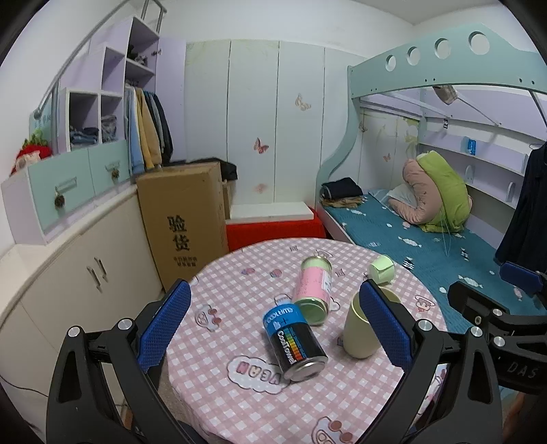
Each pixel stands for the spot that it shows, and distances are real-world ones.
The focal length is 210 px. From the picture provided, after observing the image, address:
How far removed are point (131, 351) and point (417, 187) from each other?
1755 mm

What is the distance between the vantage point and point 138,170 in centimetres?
106.6

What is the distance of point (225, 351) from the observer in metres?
0.295

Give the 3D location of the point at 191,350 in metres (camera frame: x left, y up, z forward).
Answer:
(0.139, -0.216, 0.289)

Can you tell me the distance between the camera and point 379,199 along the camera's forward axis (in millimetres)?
1804

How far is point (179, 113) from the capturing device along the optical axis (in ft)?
4.637

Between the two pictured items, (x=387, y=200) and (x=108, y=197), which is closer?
(x=108, y=197)

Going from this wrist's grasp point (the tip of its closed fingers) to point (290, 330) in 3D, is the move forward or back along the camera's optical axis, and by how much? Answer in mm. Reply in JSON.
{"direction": "forward", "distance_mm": 139}

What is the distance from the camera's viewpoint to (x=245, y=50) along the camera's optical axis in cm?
130.7

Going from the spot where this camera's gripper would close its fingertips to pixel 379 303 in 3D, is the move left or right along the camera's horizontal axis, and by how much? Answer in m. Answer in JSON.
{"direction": "right", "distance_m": 0.050}

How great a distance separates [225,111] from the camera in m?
1.520

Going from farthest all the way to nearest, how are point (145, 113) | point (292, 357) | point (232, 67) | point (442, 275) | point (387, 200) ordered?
point (387, 200)
point (232, 67)
point (145, 113)
point (442, 275)
point (292, 357)

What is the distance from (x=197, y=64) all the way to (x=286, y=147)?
1.083 m

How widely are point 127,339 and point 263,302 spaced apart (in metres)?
0.373

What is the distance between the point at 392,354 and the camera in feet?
0.214

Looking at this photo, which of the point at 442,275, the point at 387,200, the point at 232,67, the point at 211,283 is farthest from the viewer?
the point at 387,200

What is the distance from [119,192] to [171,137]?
724 millimetres

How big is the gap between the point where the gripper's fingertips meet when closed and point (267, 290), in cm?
33.0

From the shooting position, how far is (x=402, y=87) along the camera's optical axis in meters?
0.878

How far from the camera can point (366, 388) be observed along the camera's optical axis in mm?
218

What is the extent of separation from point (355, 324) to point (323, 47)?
2.024 meters

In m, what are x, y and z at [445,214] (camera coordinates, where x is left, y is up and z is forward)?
(-1.258, 0.054, 1.164)

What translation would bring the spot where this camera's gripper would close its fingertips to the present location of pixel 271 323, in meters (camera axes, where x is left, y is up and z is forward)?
(0.003, -0.118, 0.163)

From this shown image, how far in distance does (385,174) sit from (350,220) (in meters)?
0.865

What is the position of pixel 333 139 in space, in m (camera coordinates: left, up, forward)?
(-0.525, 0.729, 1.718)

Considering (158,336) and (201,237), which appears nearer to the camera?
(158,336)

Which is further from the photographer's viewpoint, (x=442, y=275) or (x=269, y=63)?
(x=269, y=63)
